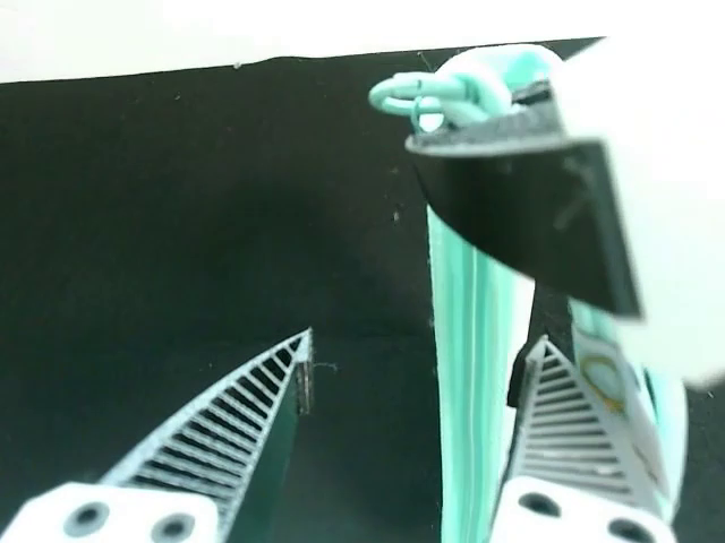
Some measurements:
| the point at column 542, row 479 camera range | 8.4 centimetres |
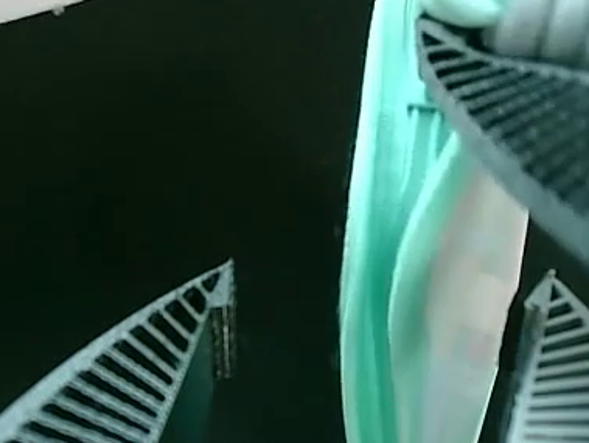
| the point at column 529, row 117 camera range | 10.6 centimetres |
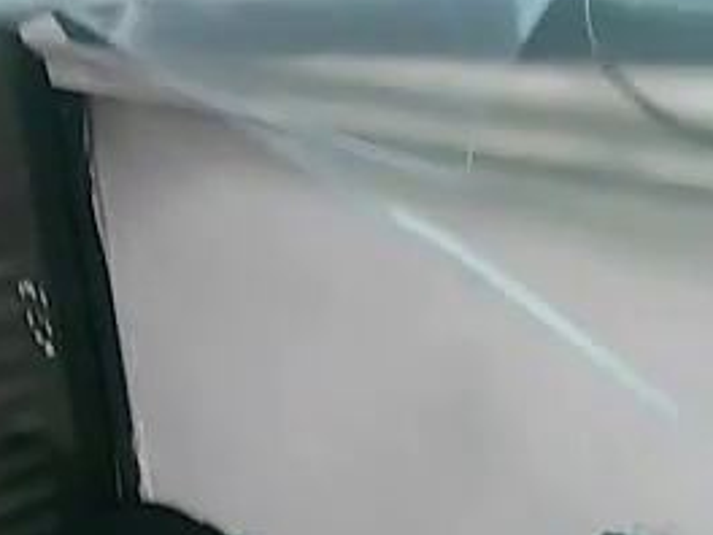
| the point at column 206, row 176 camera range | 77.5 centimetres |
